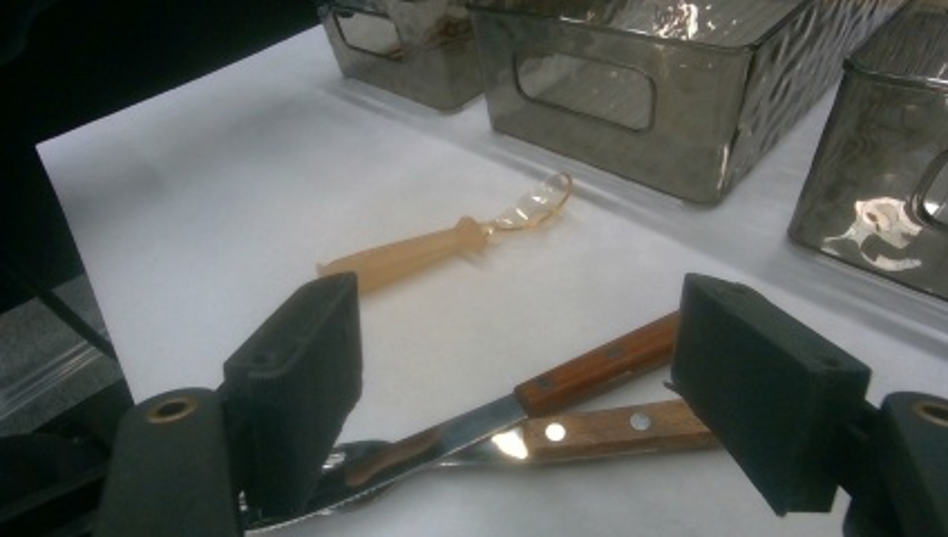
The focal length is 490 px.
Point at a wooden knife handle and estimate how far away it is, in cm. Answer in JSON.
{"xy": [633, 354], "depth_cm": 16.8}
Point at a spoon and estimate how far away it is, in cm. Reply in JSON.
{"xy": [383, 262], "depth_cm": 23.1}
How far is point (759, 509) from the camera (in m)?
0.141
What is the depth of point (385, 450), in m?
0.160
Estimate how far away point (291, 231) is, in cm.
27.7
